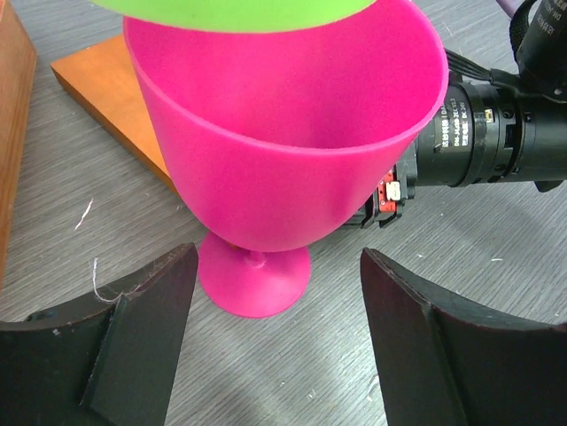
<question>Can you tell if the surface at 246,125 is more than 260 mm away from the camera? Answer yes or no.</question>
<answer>no</answer>
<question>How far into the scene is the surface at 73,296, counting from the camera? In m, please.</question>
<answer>It's about 0.204 m away.</answer>
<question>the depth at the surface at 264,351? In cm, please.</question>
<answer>About 20.4 cm from the camera.</answer>
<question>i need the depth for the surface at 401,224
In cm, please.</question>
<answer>The surface at 401,224 sits about 26.2 cm away.</answer>
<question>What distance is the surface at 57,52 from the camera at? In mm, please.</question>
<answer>304 mm from the camera.</answer>
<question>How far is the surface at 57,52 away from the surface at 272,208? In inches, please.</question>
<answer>Straight line: 12.5 in.</answer>
